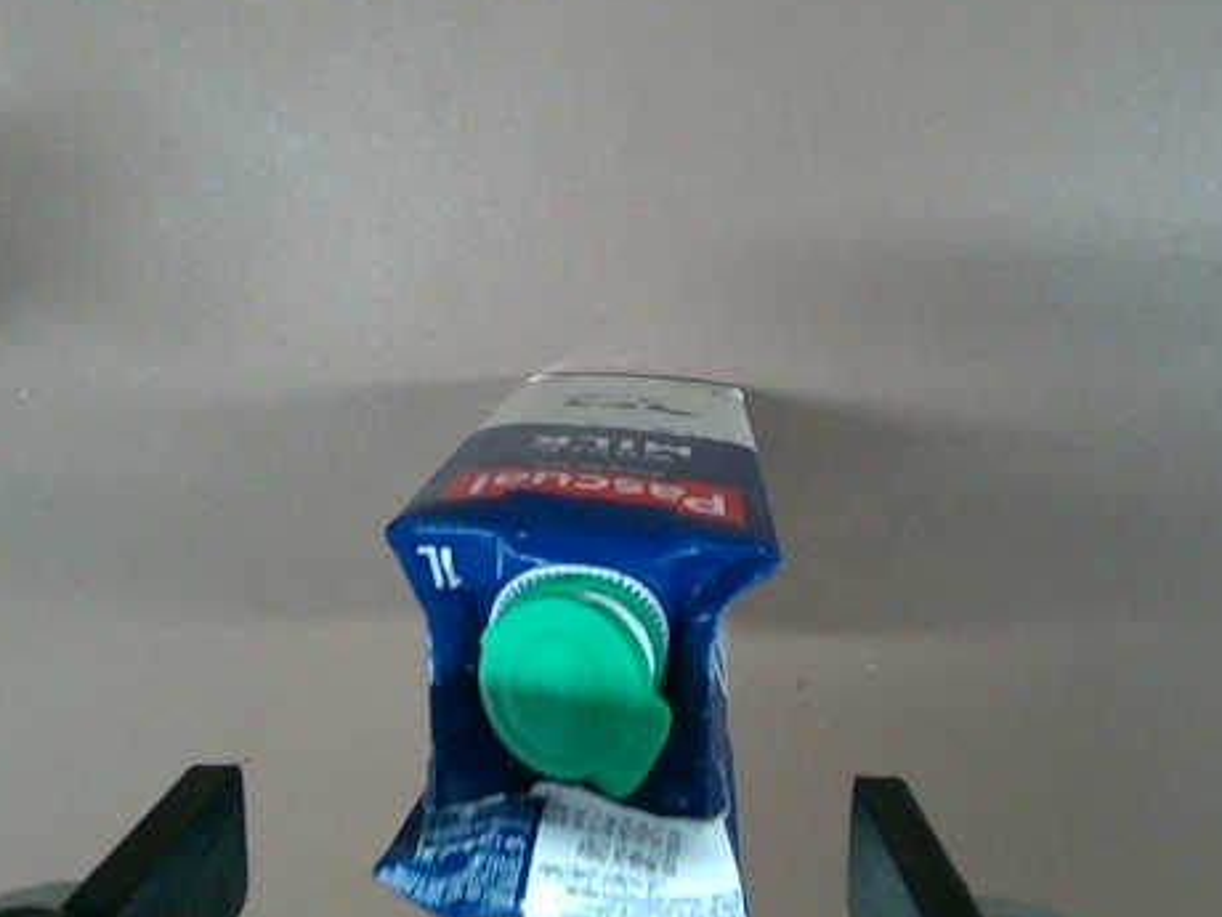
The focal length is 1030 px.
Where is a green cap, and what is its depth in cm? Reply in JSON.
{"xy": [580, 636], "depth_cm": 16.8}
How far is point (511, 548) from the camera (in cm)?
18.0
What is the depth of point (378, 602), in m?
0.38
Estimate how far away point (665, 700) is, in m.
0.18
